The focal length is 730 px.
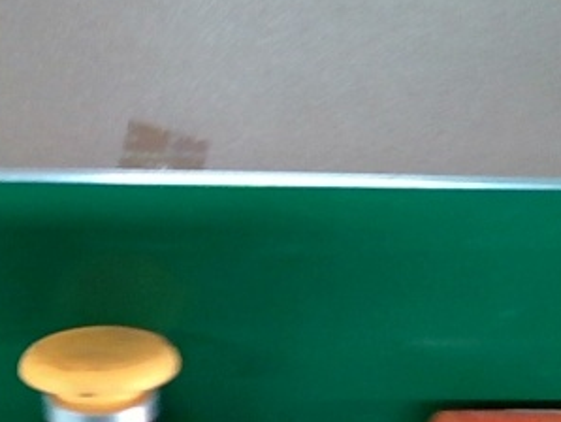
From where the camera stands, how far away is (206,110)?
0.256 m

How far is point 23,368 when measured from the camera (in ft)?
0.568

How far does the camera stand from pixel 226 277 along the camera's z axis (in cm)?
19.1

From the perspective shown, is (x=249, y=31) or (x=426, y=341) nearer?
(x=426, y=341)

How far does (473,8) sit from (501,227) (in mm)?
96

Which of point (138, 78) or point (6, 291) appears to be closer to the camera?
point (6, 291)

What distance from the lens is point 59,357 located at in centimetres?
17.5

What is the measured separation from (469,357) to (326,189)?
0.194ft

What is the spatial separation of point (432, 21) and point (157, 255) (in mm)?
132

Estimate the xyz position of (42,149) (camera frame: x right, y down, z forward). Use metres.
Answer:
(-0.084, -0.022, 0.250)

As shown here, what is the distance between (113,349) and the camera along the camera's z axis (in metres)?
0.179

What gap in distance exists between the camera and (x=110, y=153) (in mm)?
253

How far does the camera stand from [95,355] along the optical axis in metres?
0.176

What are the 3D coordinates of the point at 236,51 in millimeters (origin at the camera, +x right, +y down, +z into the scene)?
(-16, -54, 255)

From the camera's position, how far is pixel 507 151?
0.269 m

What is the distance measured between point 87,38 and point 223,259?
10.5 cm

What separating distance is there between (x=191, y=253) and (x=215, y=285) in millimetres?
11

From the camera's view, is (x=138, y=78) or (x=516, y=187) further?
(x=138, y=78)

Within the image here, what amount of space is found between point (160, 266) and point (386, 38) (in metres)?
0.120

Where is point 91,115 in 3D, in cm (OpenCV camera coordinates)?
(-6.6, -3.3, 25.1)

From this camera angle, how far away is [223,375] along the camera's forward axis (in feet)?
0.635
